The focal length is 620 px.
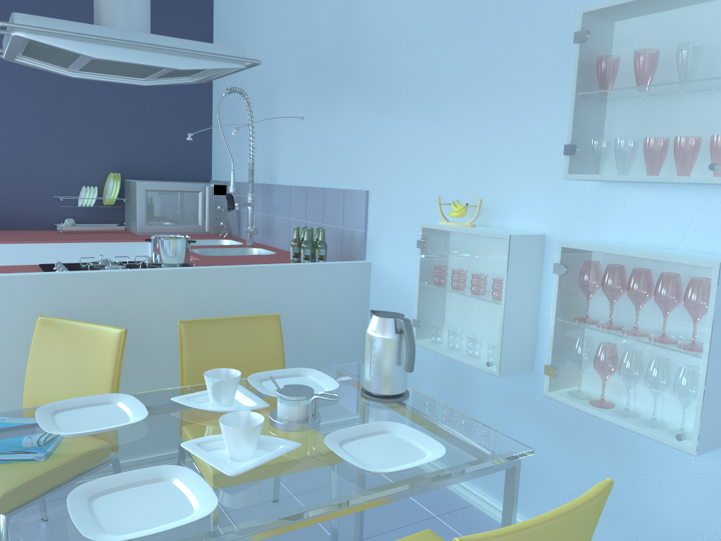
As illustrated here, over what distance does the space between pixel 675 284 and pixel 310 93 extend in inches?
90.2

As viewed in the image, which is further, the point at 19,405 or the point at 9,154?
the point at 9,154

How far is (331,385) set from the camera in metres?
1.71

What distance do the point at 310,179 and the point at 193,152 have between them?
1595mm

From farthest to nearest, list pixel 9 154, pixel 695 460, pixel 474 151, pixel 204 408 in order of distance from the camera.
1. pixel 9 154
2. pixel 474 151
3. pixel 695 460
4. pixel 204 408

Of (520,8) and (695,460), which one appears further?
(520,8)

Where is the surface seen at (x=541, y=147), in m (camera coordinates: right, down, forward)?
(0.57, -0.39, 1.98)

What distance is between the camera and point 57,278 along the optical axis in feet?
7.08

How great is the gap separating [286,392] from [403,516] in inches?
39.3

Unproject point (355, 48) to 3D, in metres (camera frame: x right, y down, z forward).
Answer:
(-0.02, -1.02, 2.89)

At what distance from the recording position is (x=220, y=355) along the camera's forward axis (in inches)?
79.8

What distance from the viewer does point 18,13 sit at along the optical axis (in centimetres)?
201

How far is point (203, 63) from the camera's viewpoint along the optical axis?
2.34m

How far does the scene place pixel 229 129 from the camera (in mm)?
4282

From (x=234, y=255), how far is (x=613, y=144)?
2132 millimetres

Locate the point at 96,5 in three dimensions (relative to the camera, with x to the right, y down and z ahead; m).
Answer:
(-1.00, -1.00, 2.36)

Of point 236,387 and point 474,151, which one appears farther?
point 474,151

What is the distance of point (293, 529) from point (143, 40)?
1.81 meters

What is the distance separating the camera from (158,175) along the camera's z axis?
4426 mm

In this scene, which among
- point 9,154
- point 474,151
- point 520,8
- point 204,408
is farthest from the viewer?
point 9,154

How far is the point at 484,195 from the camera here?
221 centimetres

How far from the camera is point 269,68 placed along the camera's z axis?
12.1ft

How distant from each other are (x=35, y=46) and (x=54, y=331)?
109cm
